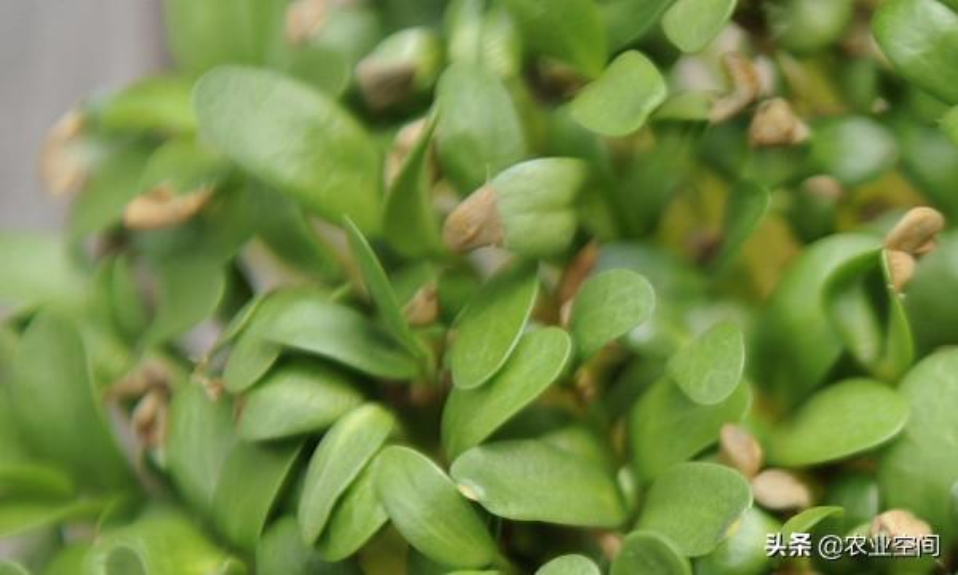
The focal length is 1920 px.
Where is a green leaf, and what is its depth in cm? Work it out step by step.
Pixel: (292, 141)
Edges: (200, 79), (380, 200)
Size in the image = sqrt((380 - 200)**2 + (200 - 79)**2) = 217 px
True size ~ 1.7 cm
Distance = focal length * true size / size in the image = 1920 * 1.7 / 217 = 15.0 cm
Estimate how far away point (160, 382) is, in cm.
16.0
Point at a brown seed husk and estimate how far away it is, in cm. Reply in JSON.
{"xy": [163, 208], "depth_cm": 16.0}
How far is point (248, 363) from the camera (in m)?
0.14
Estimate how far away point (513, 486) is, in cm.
13.7
